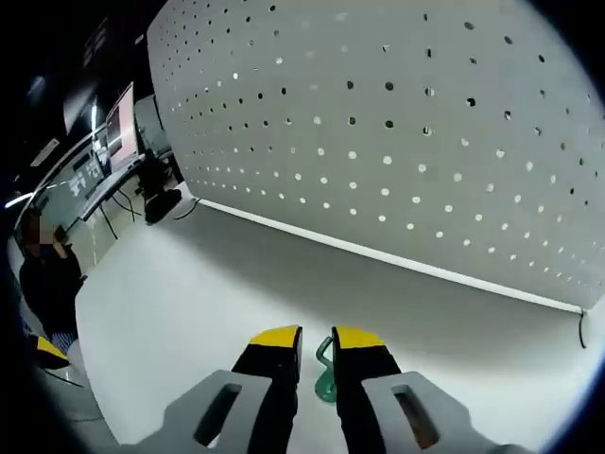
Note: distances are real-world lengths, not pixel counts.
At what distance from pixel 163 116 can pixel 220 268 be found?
0.903 ft

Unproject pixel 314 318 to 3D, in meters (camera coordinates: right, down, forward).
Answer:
(0.000, 0.071, 0.154)

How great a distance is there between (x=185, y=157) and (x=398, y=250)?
0.33 m

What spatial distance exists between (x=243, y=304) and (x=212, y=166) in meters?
0.18

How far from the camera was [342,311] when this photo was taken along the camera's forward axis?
15.6cm

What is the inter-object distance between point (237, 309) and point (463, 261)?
0.21 meters

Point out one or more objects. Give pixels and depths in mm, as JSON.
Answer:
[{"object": "small green plastic hook", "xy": [328, 374], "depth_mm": 112}, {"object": "grey perforated pegboard mounting plate", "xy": [397, 142], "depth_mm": 112}, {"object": "white table", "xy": [189, 303], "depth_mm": 173}]

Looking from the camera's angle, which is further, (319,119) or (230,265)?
(230,265)

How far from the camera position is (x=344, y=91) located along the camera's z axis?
10.5 centimetres

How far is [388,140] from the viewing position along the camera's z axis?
11.5 centimetres

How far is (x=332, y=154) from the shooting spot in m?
0.14

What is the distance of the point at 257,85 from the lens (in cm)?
12.7

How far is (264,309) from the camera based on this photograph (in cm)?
16.5

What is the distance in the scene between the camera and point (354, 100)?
107 mm

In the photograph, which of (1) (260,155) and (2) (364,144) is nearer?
(2) (364,144)

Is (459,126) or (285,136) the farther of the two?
(285,136)

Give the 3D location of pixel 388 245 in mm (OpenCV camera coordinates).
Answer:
(68, 12, 174)

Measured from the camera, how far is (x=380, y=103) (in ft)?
0.33
